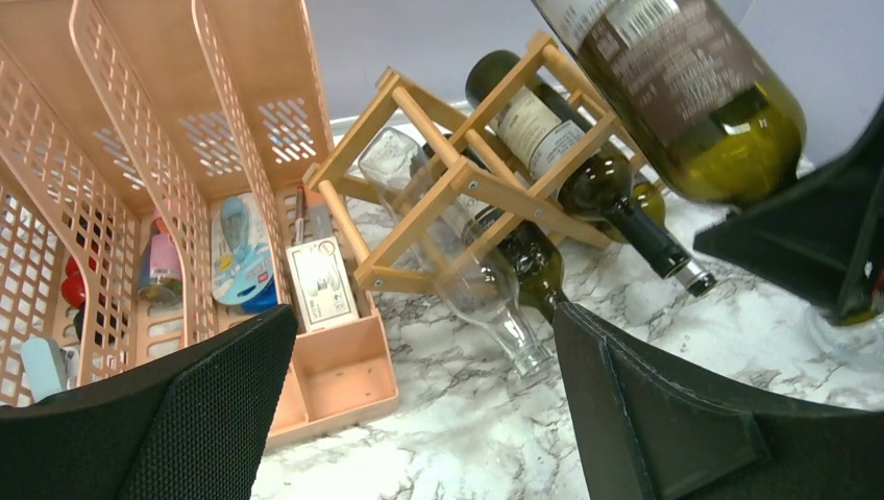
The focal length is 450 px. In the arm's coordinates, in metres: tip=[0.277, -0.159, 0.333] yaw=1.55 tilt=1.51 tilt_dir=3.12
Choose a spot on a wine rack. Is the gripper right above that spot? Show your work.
Wine rack: at (492, 186)
Spot straight below the gripper: (413, 486)
Offset right in the picture ≈ 0.049 m
Offset up in the picture ≈ 0.159 m
Picture right, in the arm's axes = (cos(yaw), sin(yaw)) = (cos(1.55), sin(1.55)) = (0.021, 1.000)
Picture up, in the arm's axes = (-sin(yaw), cos(yaw)) = (-1.000, 0.021)
Move = offset right × picture right + offset up × picture up = 0.049 × (0.021, 1.000) + 0.159 × (-1.000, 0.021) = (-0.158, 0.052) m
New position = tip + move = (0.277, -0.159) + (-0.158, 0.052) = (0.119, -0.107) m
Length of the move = √((-0.158)² + 0.052²) = 0.166 m
Lined up (within 0.02 m)? 0.166 ≥ 0.02, so no
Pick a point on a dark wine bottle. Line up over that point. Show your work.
Dark wine bottle: at (538, 125)
Spot straight below the gripper: (413, 486)
Offset right in the picture ≈ 0.106 m
Offset up in the picture ≈ 0.278 m
Picture right, in the arm's axes = (cos(yaw), sin(yaw)) = (cos(1.55), sin(1.55)) = (0.021, 1.000)
Picture up, in the arm's axes = (-sin(yaw), cos(yaw)) = (-1.000, 0.021)
Move = offset right × picture right + offset up × picture up = 0.106 × (0.021, 1.000) + 0.278 × (-1.000, 0.021) = (-0.276, 0.112) m
New position = tip + move = (0.277, -0.159) + (-0.276, 0.112) = (0.001, -0.047) m
Length of the move = √((-0.276)² + 0.112²) = 0.298 m
Lined up before the move (within 0.02 m)? 0.298 ≥ 0.02, so no
